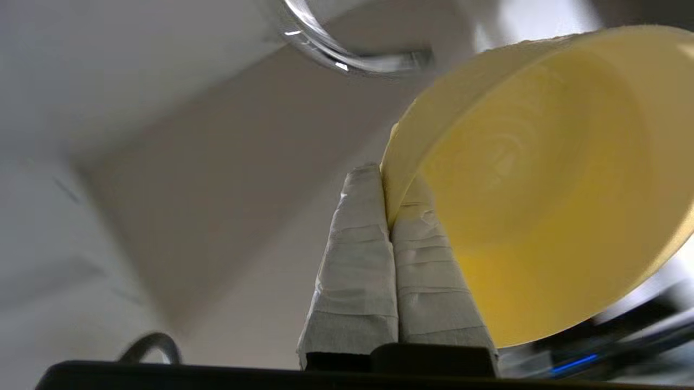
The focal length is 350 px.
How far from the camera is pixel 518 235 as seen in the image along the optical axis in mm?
196

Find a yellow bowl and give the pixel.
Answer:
(542,190)

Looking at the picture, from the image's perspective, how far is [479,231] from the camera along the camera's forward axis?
19.5cm

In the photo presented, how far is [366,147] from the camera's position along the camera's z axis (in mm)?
603

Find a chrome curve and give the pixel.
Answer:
(336, 56)
